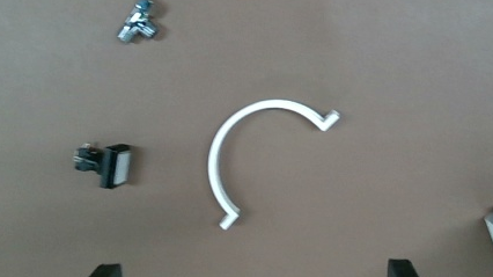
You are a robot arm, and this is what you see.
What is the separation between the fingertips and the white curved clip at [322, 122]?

The gap is 379 mm.

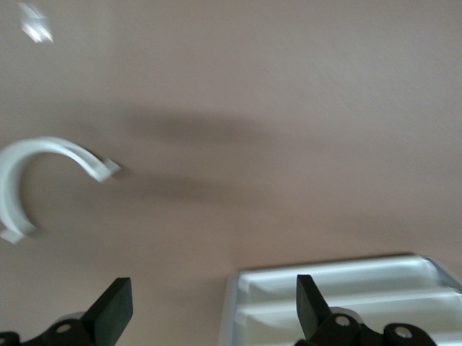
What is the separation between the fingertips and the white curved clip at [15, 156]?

The gap is 361 mm.

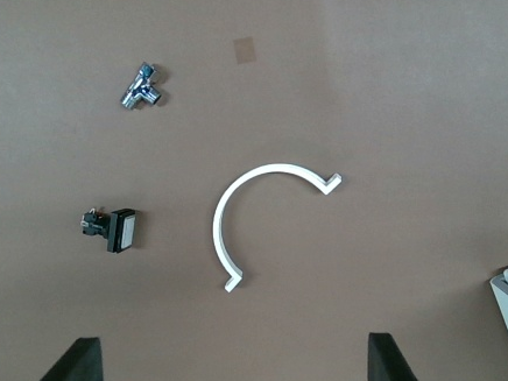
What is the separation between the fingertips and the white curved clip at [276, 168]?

The gap is 396 mm.

